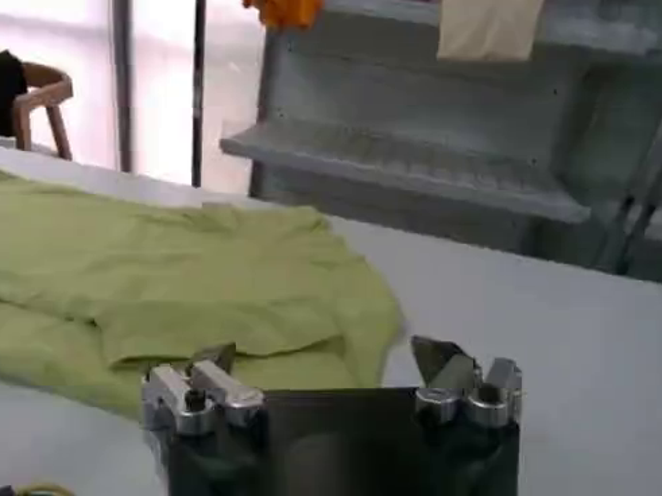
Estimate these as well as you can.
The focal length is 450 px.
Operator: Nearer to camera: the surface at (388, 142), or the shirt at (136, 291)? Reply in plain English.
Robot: Comparing how far the surface at (388, 142) and the shirt at (136, 291) are from the camera, the nearer is the shirt at (136, 291).
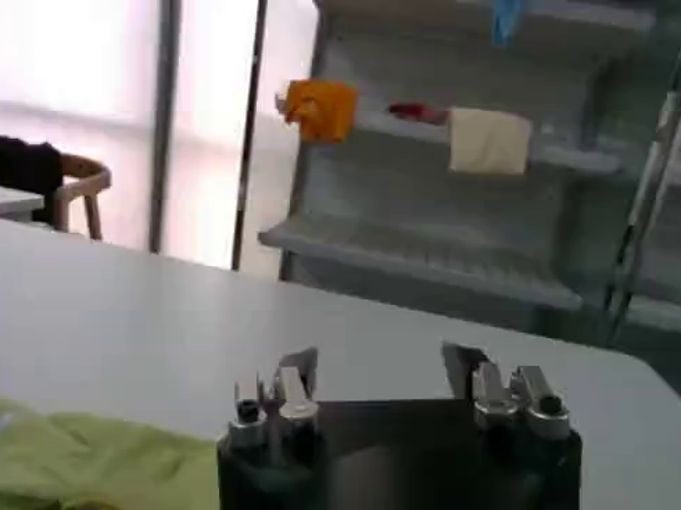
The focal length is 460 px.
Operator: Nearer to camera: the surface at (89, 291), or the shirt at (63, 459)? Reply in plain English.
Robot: Comparing how far the surface at (89, 291) and the shirt at (63, 459) are from the camera, the nearer is the shirt at (63, 459).
